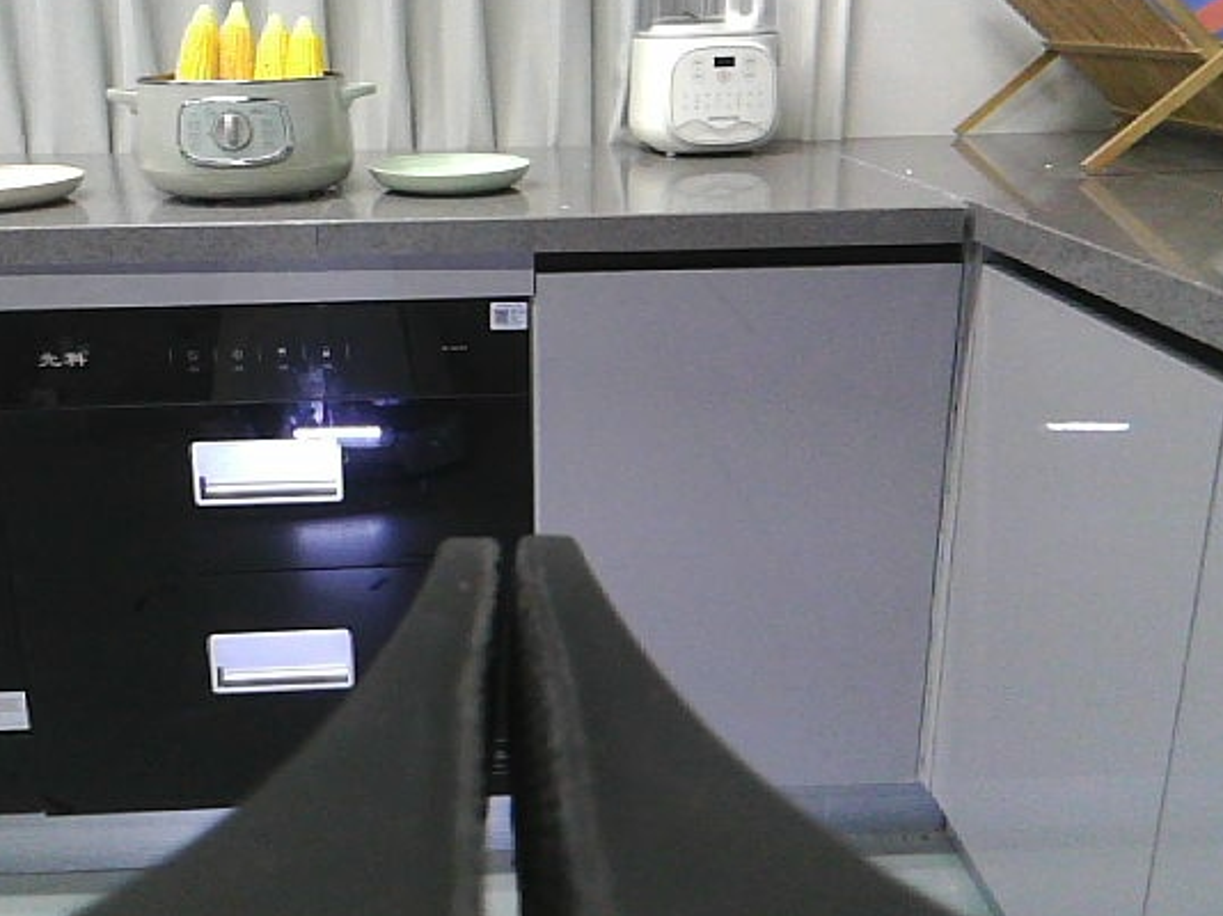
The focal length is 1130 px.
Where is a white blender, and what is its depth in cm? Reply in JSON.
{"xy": [706, 28], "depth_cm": 158.2}
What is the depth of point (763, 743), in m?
1.380
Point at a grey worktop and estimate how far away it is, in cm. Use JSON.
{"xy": [695, 177], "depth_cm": 141.7}
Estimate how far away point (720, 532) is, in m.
1.292
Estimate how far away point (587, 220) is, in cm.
117.5
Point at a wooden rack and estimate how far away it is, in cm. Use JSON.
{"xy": [1105, 35], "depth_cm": 149.6}
